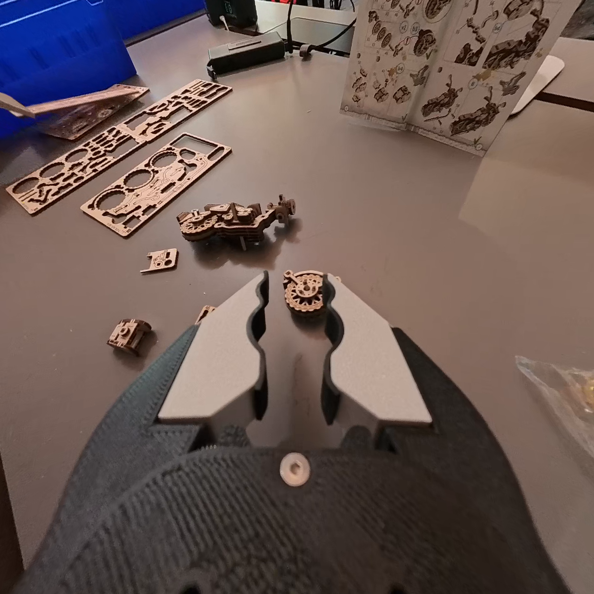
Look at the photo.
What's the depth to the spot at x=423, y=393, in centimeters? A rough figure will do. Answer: The spot at x=423, y=393 sits about 7 cm away.
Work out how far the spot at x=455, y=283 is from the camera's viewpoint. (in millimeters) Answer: The camera is 184 mm from the spot at x=455, y=283.
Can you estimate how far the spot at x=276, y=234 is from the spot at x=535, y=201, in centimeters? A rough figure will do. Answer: About 23 cm, straight-line.
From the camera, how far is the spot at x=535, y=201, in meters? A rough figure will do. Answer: Its depth is about 0.21 m.
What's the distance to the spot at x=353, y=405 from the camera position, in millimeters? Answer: 67 mm from the camera.
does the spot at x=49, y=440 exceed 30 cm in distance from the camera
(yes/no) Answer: No.
